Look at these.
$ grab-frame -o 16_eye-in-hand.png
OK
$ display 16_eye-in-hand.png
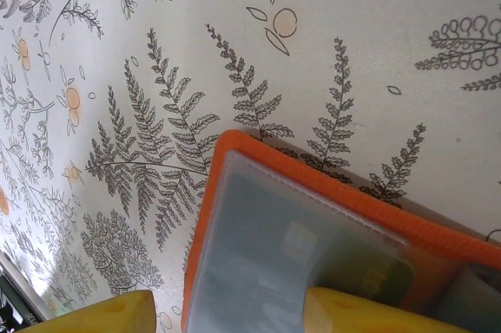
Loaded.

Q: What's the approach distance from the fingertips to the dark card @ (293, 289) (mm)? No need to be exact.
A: Something like 5 millimetres.
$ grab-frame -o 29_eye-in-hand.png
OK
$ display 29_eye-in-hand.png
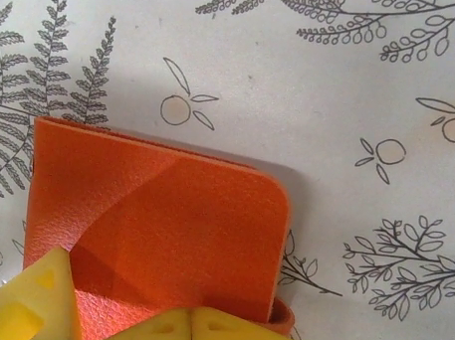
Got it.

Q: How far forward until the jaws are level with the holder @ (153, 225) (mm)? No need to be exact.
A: 16 millimetres or so.
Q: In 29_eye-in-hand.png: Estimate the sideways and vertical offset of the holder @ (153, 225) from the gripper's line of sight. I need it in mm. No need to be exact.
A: About 9 millimetres to the left and 19 millimetres up.
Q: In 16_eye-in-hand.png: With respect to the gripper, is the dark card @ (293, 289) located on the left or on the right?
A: I'm going with right.
